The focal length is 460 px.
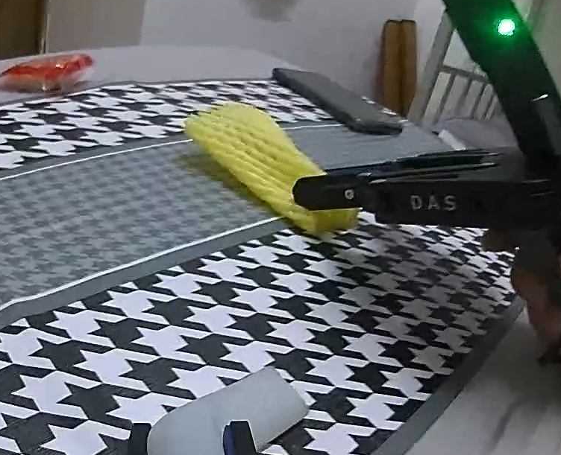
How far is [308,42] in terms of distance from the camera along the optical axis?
1.86 meters

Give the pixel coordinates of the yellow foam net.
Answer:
(248,150)

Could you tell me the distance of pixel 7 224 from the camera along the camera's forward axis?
0.638 feet

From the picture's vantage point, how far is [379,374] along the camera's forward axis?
0.18 meters

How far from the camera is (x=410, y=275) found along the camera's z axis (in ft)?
0.83

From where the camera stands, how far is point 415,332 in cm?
21.1

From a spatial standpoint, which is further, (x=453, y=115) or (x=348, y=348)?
(x=453, y=115)

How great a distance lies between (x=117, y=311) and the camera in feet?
0.55

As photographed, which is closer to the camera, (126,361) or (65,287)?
(126,361)

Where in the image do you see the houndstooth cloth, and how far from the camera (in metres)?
(38, 365), 0.136 metres

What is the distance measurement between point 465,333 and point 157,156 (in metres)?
0.21

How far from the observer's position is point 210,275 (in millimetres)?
203

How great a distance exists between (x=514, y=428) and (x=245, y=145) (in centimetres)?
21.5

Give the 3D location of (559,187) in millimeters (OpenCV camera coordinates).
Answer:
(107, -20, 153)

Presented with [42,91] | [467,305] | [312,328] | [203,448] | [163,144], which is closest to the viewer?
[203,448]

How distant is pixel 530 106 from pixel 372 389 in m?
0.13

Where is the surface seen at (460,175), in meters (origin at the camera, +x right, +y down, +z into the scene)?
(0.074, -0.024, 0.178)

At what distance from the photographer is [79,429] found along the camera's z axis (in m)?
0.12

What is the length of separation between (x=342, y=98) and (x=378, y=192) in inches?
13.42
